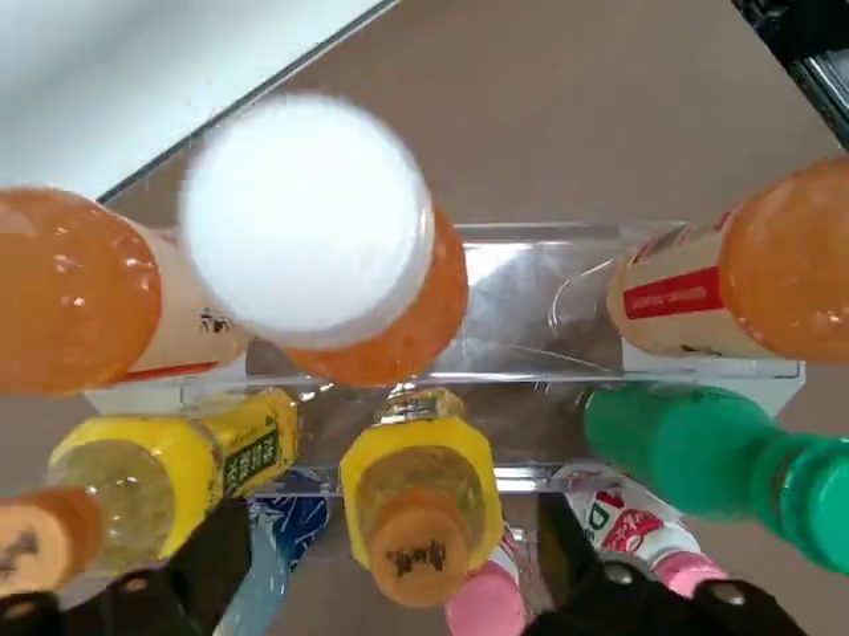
Estimate how far the green bottle at (x=699, y=444) sits to the left or right of the gripper tips.
A: left: 5 in
B: right: 5 in

B

tcp to the green bottle at (x=699, y=444) along the approach axis, how far
A: 3 in
B: 5 in
C: 2 in

A

